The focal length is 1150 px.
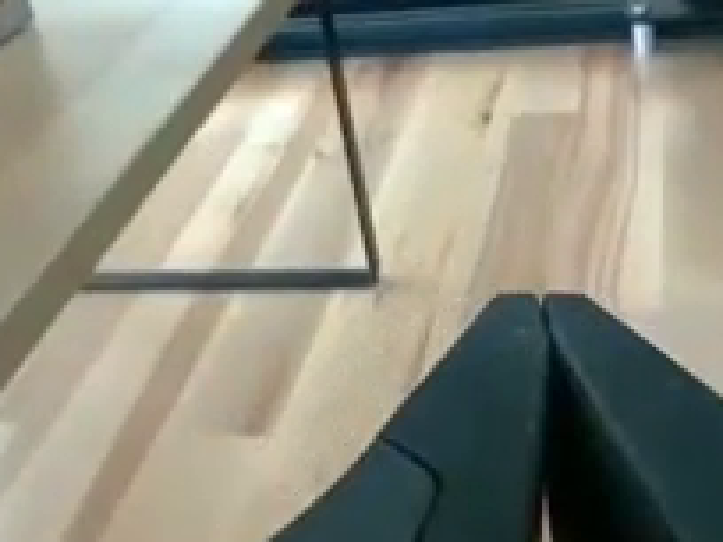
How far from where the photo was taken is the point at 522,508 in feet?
0.217

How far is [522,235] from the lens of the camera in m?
0.498

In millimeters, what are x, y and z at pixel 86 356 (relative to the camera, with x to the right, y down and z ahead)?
(-111, 33, 482)

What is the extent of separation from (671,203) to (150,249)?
240 mm

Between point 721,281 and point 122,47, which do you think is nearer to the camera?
point 122,47

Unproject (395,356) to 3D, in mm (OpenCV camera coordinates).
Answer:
(14, 32, 444)

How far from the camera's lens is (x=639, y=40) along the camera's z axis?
63.3 centimetres

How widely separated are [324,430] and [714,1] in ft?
1.204

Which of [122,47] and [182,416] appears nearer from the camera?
[122,47]

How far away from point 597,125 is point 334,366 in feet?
0.695

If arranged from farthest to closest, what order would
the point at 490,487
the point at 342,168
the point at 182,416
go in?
the point at 342,168 → the point at 182,416 → the point at 490,487

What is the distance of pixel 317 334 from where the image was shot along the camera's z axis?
46.5cm

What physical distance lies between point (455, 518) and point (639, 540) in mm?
15

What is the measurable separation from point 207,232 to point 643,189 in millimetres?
204

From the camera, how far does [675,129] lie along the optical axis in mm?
554

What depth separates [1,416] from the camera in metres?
0.458

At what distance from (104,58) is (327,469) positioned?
0.509 feet

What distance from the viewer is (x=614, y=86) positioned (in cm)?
60.5

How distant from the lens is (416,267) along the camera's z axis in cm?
49.1

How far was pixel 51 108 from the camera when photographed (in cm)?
32.0

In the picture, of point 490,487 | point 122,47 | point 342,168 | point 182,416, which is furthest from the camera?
point 342,168

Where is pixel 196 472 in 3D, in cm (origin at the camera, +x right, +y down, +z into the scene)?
(-5.6, 6.8, 40.9)

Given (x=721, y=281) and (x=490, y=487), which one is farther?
(x=721, y=281)
